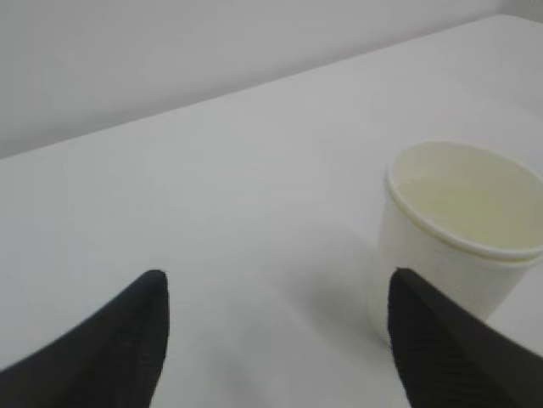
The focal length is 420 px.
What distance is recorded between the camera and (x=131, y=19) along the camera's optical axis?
350 mm

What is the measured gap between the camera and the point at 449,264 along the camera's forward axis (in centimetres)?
15.9

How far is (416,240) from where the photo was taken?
164mm

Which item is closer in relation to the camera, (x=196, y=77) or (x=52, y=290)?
(x=52, y=290)

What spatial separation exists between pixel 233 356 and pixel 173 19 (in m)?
0.297

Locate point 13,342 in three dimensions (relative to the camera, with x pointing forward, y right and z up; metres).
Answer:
(0.202, -0.124, -0.073)

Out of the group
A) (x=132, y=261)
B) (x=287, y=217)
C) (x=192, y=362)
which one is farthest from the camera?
(x=287, y=217)

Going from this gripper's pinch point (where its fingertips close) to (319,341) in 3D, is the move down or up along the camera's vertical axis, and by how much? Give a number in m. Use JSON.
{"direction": "down", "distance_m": 0.046}

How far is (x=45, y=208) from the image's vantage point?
278 mm

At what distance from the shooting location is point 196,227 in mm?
275

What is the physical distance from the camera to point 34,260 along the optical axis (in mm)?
243

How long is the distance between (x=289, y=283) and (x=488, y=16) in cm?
74.7

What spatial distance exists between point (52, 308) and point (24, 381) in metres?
0.170

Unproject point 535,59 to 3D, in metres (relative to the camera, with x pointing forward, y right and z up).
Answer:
(0.592, 0.372, 0.183)

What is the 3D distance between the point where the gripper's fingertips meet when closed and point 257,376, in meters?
0.095

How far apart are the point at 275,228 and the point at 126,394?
192 mm

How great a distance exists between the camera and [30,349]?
200 millimetres

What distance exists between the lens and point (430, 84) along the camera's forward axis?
0.495 metres

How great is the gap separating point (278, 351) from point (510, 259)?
0.374ft

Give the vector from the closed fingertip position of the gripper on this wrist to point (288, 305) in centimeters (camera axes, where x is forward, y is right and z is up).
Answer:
(11.0, 0.7, -3.2)

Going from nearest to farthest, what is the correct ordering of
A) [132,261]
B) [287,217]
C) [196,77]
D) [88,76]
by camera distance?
1. [132,261]
2. [287,217]
3. [88,76]
4. [196,77]

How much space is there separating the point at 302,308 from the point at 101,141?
224 millimetres

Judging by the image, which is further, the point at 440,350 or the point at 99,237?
the point at 99,237

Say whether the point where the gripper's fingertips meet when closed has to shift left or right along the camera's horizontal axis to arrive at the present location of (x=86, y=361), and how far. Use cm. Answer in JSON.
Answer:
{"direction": "left", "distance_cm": 3.5}

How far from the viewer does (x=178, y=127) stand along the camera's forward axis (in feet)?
1.233

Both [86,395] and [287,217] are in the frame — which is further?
[287,217]

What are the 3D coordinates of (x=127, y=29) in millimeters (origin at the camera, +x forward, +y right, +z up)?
(353, -121, 135)
